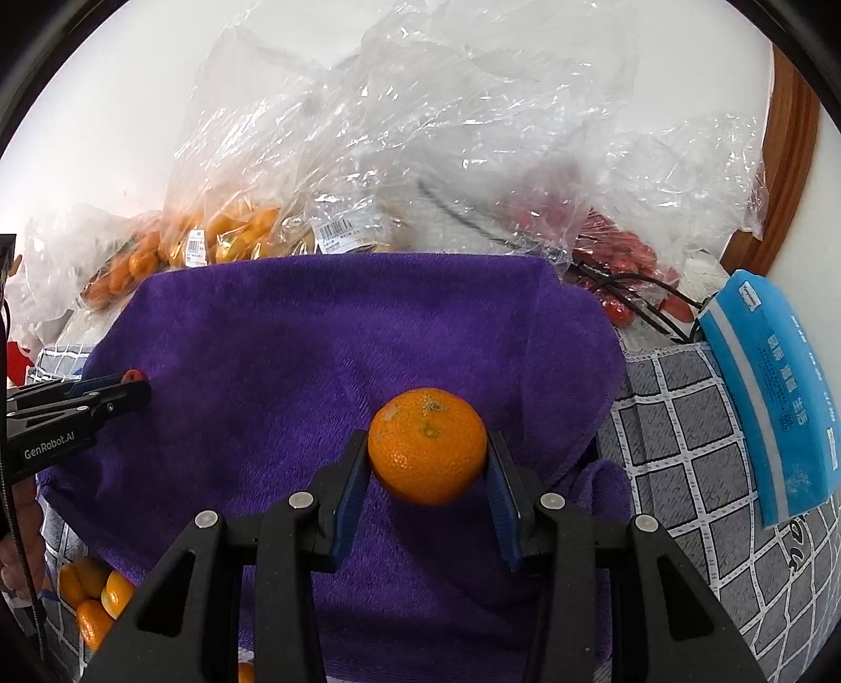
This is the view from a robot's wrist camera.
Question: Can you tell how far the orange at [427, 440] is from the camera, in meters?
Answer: 0.094 m

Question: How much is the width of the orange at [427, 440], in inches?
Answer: 1.5 in

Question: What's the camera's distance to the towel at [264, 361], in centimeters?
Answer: 17.9 cm

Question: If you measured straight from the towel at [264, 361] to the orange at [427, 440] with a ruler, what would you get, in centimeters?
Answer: 13.2 cm

